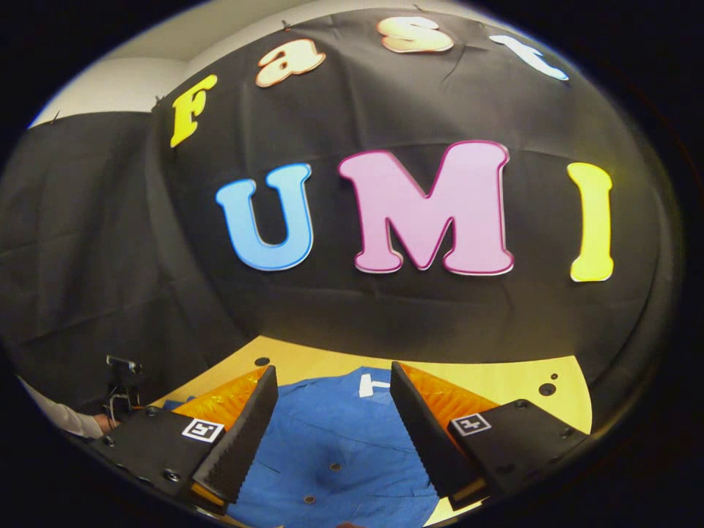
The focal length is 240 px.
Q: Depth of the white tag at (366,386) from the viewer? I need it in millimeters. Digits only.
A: 537
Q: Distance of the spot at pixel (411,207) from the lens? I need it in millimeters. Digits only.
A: 473
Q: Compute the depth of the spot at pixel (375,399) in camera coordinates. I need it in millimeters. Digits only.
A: 483
